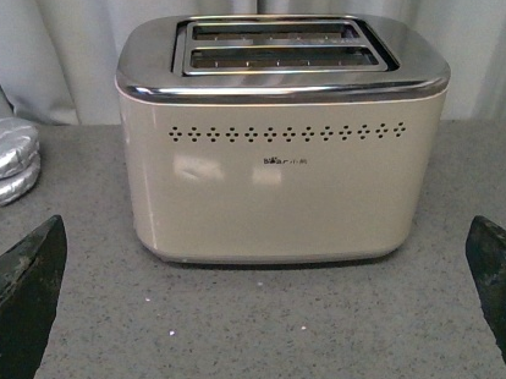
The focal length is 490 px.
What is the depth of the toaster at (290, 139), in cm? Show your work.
Physical size ≈ 23.3 cm
Edge pixels: (125, 139), (433, 139)
Size in pixels = 433 - 125 = 308 px
Distance from the camera = focal length * physical size / size in pixels = 490 * 23.3 / 308 = 37.1 cm
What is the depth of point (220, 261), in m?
0.414
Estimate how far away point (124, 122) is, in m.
0.365
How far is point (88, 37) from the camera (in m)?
0.609
